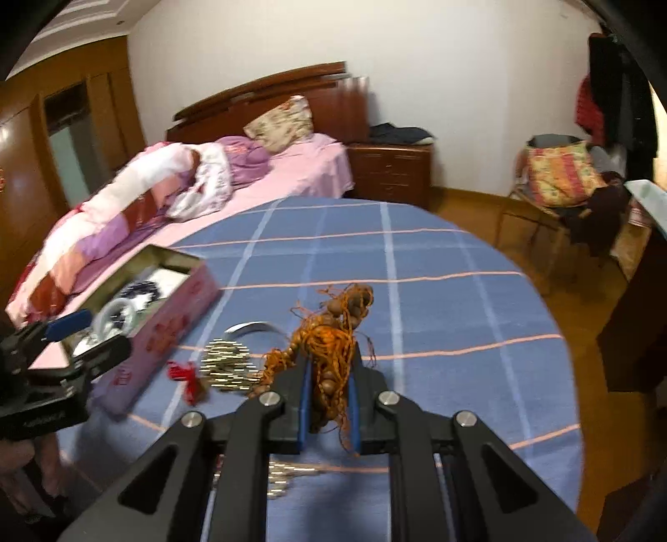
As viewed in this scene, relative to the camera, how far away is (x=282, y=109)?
141.3 cm

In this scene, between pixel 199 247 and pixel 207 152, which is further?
pixel 207 152

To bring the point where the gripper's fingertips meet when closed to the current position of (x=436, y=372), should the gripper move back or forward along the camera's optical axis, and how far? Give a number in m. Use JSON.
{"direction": "forward", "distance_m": 0.047}

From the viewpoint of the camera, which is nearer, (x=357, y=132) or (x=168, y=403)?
(x=168, y=403)

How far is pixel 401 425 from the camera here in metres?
0.066

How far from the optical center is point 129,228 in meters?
0.756

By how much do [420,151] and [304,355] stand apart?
5.066ft

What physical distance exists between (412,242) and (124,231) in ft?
3.245

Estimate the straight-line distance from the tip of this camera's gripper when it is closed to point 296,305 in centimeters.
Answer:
13.1

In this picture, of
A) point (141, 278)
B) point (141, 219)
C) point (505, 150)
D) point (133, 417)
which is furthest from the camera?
point (505, 150)

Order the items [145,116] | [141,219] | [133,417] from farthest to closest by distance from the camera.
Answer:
[145,116], [141,219], [133,417]

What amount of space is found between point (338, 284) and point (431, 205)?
5.561 feet

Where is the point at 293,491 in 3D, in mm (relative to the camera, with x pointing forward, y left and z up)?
(124, 20, -132)

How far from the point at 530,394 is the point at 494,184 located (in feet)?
6.640

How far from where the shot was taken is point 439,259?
0.269 metres

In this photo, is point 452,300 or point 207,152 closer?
point 452,300

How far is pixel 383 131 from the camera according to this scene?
4.876 ft

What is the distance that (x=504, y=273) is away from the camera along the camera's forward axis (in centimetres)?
23.3

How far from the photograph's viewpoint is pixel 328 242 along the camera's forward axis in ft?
1.072

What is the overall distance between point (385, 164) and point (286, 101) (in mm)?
862

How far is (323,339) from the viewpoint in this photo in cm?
10.9

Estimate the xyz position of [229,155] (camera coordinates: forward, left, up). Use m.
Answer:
(1.036, 0.447, 0.608)

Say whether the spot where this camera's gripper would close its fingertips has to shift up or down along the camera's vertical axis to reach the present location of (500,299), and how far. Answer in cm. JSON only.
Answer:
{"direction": "up", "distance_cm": 2.2}

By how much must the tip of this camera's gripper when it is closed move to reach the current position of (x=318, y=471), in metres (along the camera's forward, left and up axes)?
(0.005, 0.005, -0.084)

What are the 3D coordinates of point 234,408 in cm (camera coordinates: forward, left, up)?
(17.6, 7.1, -9.7)

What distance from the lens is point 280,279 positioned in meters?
0.287

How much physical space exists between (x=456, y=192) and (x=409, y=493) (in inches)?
82.95
